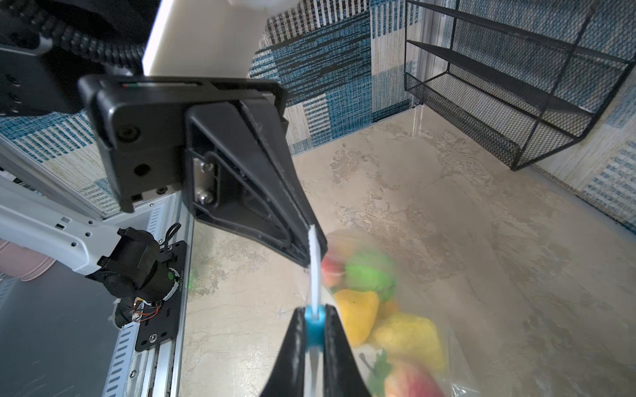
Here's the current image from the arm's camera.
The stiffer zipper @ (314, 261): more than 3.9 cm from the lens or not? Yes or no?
yes
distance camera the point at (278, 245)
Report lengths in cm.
Looks like 11.0 cm.
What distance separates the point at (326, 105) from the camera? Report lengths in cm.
Maybe 64.9 cm.
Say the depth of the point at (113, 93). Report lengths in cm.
Roughly 8.4 cm.
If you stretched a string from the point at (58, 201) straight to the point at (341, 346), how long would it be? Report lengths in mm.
Just about 842 mm.
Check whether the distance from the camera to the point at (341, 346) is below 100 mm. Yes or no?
yes
